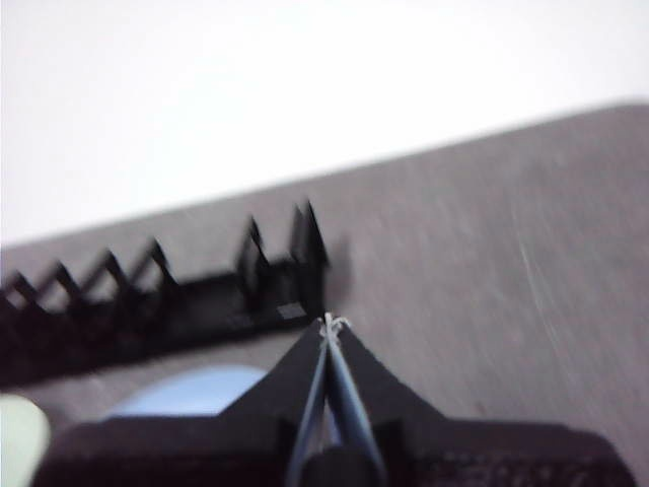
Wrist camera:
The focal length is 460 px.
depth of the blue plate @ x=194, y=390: 0.369m
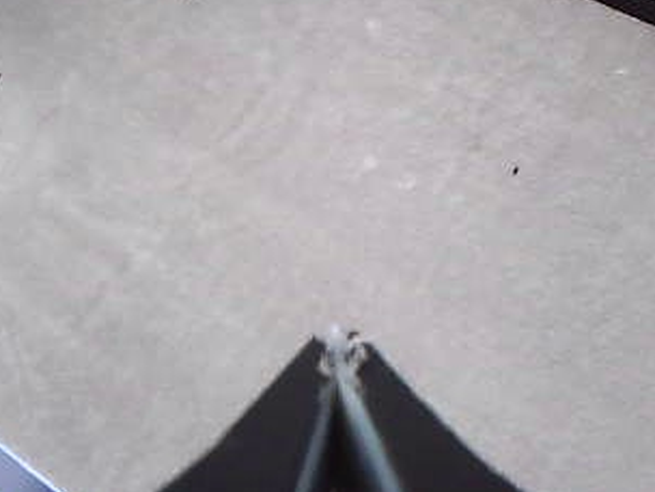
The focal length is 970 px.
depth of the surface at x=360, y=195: 0.501m
